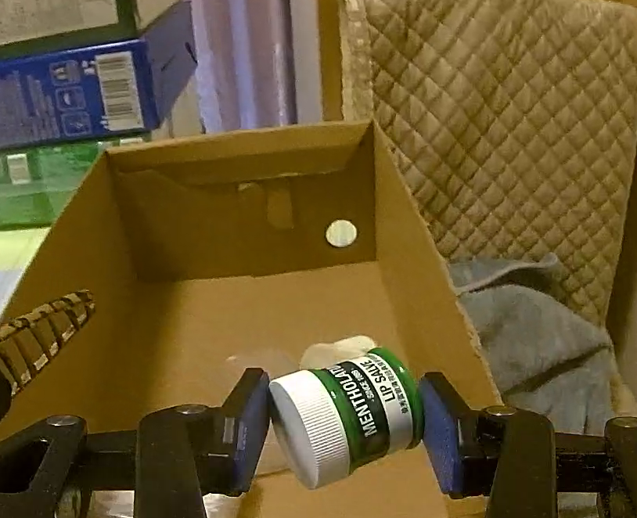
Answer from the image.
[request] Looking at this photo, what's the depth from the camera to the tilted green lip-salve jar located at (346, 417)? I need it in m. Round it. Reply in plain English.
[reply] It's roughly 0.12 m from the lens.
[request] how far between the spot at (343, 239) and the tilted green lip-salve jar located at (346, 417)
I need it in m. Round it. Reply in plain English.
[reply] Roughly 0.36 m in a straight line.
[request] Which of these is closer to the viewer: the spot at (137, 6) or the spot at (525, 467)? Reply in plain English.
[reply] The spot at (525, 467) is closer to the camera.
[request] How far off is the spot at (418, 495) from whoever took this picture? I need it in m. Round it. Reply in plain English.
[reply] The spot at (418, 495) sits about 0.31 m away.
